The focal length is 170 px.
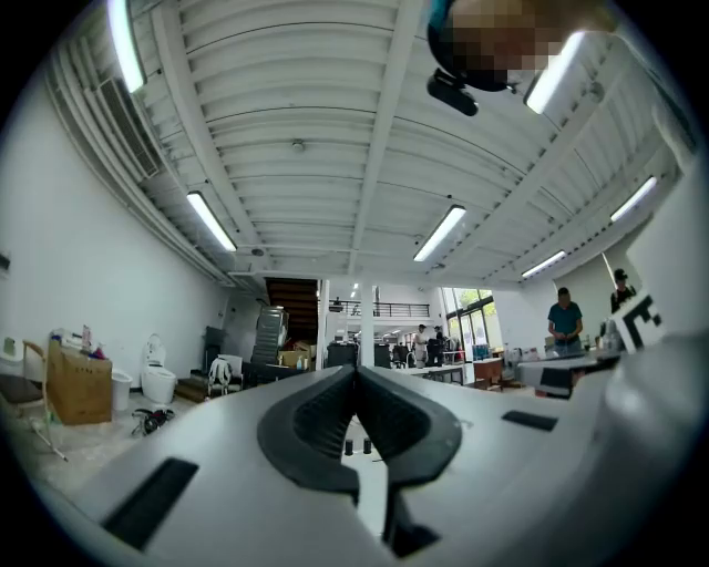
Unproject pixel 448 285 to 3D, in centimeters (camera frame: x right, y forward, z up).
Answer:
(248.0, 403.8, -4.9)

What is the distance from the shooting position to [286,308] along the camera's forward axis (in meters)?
4.42

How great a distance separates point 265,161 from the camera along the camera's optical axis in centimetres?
147.7

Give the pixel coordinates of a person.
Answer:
(565, 322)

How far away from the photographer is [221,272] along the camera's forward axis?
3.26 m

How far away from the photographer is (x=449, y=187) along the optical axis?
1.78m

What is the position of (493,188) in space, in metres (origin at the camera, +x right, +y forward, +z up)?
(1.863, 1.662, 1.258)

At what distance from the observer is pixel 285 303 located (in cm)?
436.3

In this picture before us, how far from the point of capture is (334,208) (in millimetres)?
2207

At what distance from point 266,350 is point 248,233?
2.30m

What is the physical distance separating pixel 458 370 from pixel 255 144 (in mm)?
4903

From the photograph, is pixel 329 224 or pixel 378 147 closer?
pixel 378 147

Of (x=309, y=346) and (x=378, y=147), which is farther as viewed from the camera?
(x=309, y=346)

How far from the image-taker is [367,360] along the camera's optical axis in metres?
3.04

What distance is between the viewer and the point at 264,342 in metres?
3.14

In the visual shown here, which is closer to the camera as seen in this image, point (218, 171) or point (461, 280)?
point (218, 171)

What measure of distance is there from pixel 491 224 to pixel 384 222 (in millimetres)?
1687

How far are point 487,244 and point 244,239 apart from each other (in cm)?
468.6
